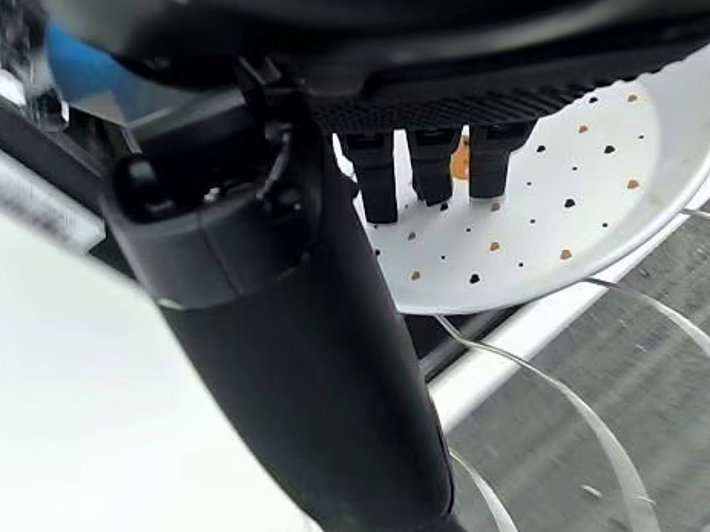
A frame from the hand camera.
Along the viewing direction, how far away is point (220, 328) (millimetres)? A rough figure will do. About 65 millimetres.
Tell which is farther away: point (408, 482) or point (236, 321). Point (408, 482) is further away.
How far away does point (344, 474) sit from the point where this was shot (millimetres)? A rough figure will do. Its depth is about 80 millimetres.
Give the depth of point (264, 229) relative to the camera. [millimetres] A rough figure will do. It's about 58 millimetres away.
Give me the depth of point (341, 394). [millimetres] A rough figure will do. Point (341, 394) sits about 72 millimetres away.
